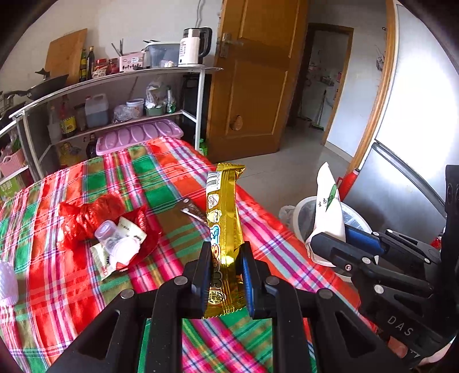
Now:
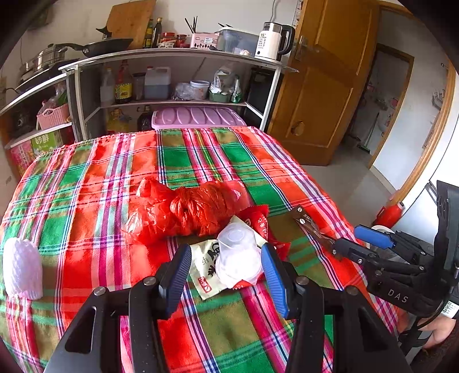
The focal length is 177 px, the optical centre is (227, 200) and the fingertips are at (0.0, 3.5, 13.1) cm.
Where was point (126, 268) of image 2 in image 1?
[62, 268]
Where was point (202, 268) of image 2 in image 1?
[103, 259]
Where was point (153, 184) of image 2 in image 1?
[63, 206]
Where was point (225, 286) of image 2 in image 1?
[114, 269]
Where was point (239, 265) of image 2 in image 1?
[120, 253]
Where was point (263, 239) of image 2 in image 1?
[142, 230]
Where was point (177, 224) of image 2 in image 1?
[82, 230]
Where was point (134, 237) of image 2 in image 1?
[62, 244]
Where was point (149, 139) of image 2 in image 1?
[77, 171]
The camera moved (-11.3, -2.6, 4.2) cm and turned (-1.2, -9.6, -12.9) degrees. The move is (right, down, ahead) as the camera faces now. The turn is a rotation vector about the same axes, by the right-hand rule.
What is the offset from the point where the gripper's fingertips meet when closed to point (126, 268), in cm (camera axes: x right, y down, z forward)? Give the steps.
Match in image 1: (62, 268)
Lens distortion: noticeable, but triangulation still works here
With the camera's turn undone = (62, 268) rotated by (1.2, 9.6, 12.9) degrees = (102, 225)
Parallax in y = 225 − 268 = -43 px
Pixels from centre = 225 − 200 = 25 px
Depth = (focal length × move down − pixels from centre × move ahead) / parallax = (177 × (-2.6) − 25 × 4.2) / (-43) = (-460.2 − 105) / (-43) = -565.2 / (-43) = 13.1 cm
Right of the camera ≈ -9.0 cm
Down from the camera ≈ 6.0 cm
From the fingertips = (right, down, depth) − fingertips = (-9.0, 6.0, 13.1) − (0.0, 3.5, 13.1) = (-9.0, 2.5, 0.0) cm
Between the fingers? no
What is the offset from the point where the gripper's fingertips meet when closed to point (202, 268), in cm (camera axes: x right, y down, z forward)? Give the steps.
Match in image 1: (103, 259)
Lens distortion: too large to triangulate
Depth ≈ 15.4 cm
Right of the camera ≈ -2.3 cm
Down from the camera ≈ 6.2 cm
From the fingertips = (right, down, depth) − fingertips = (-2.3, 6.2, 15.4) − (0.0, 3.5, 13.1) = (-2.3, 2.7, 2.3) cm
Between the fingers? no
